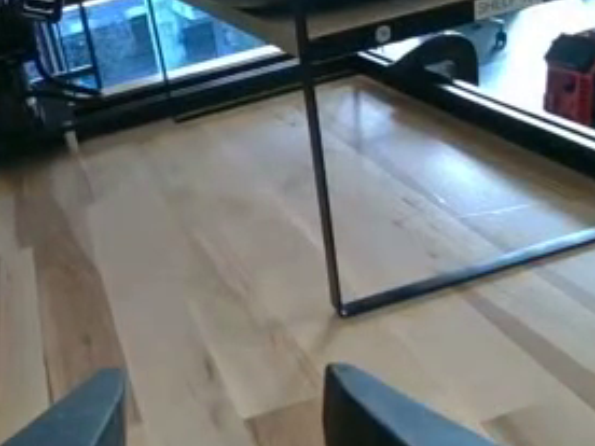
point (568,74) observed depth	244.8 cm
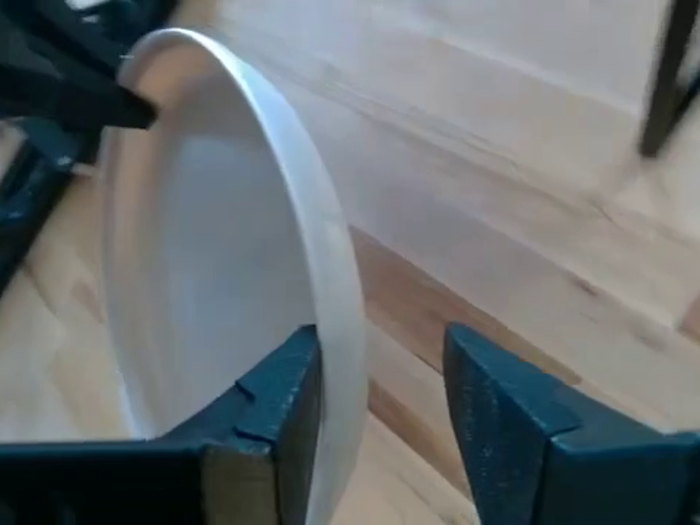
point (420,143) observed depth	31.0 cm
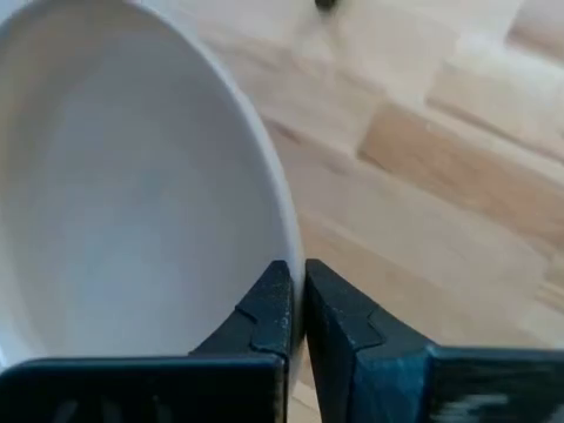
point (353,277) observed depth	22.3 cm
